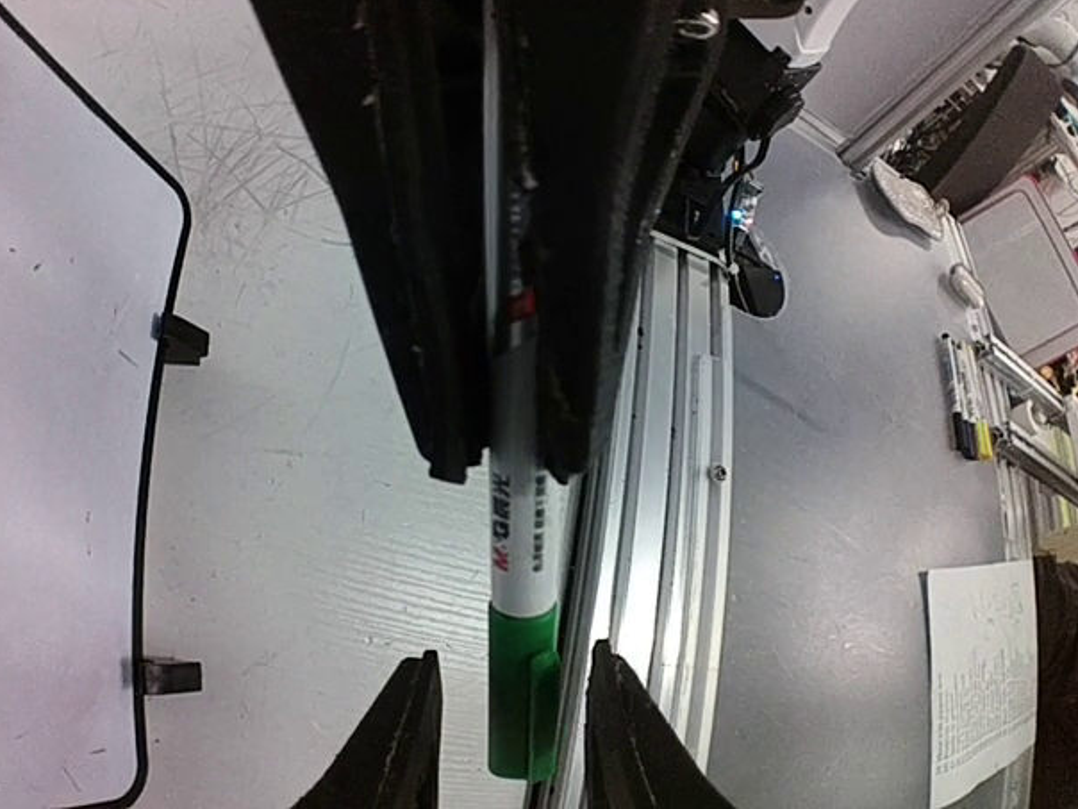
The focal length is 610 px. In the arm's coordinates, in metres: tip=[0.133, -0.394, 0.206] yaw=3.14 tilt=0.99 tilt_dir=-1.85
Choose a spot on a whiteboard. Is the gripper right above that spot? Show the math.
Whiteboard: at (54, 399)
Where the gripper would land: (522, 677)
Offset right in the picture ≈ -0.142 m
Offset up in the picture ≈ 0.079 m
Picture right, in the arm's axes = (cos(yaw), sin(yaw)) = (cos(3.14), sin(3.14)) = (-1.000, 0.002)
Picture up, in the arm's axes = (-sin(yaw), cos(yaw)) = (-0.002, -1.000)
Move = offset right * picture right + offset up * picture up = -0.142 * (-1.000, 0.002) + 0.079 * (-0.002, -1.000) = (0.142, -0.079) m
Target = tip + move = (0.133, -0.394) + (0.142, -0.079) = (0.275, -0.473) m
Distance to move = sqrt(0.142^2 + (-0.079)^2) = 0.162 m
Lined up (within 0.02 m)? 0.162 >= 0.02, so no
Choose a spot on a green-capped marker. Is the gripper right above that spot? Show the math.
Green-capped marker: at (520, 559)
Where the gripper would land: (522, 677)
Offset right in the picture ≈ -0.009 m
Offset up in the picture ≈ 0.016 m
Picture right, in the arm's axes = (cos(yaw), sin(yaw)) = (cos(3.14), sin(3.14)) = (-1.000, 0.002)
Picture up, in the arm's axes = (-sin(yaw), cos(yaw)) = (-0.002, -1.000)
Move = offset right * picture right + offset up * picture up = -0.009 * (-1.000, 0.002) + 0.016 * (-0.002, -1.000) = (0.009, -0.016) m
Target = tip + move = (0.133, -0.394) + (0.009, -0.016) = (0.142, -0.410) m
Distance to move = sqrt(0.009^2 + (-0.016)^2) = 0.018 m
Lined up (within 0.02 m)? 0.018 < 0.02, so yes
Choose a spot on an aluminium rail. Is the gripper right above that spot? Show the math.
Aluminium rail: at (679, 488)
Where the gripper would land: (522, 677)
Offset right in the picture ≈ 0.180 m
Offset up in the picture ≈ 0.104 m
Picture right, in the arm's axes = (cos(yaw), sin(yaw)) = (cos(3.14), sin(3.14)) = (-1.000, 0.002)
Picture up, in the arm's axes = (-sin(yaw), cos(yaw)) = (-0.002, -1.000)
Move = offset right * picture right + offset up * picture up = 0.180 * (-1.000, 0.002) + 0.104 * (-0.002, -1.000) = (-0.180, -0.104) m
Target = tip + move = (0.133, -0.394) + (-0.180, -0.104) = (-0.047, -0.498) m
Distance to move = sqrt((-0.180)^2 + (-0.104)^2) = 0.208 m
Lined up (within 0.02 m)? 0.208 >= 0.02, so no
